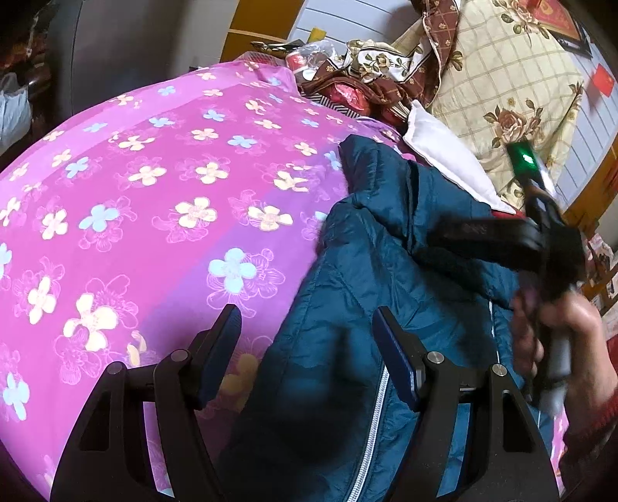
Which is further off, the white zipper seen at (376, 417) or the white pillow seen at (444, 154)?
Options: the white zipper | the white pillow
the white pillow
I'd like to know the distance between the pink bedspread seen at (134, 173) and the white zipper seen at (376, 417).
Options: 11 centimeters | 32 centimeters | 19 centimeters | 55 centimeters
32 centimeters
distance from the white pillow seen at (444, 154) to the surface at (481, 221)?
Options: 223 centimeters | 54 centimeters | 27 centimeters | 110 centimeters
54 centimeters
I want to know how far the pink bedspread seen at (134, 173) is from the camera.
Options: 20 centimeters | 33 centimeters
20 centimeters
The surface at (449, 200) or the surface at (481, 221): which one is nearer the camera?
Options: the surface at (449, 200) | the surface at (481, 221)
the surface at (481, 221)
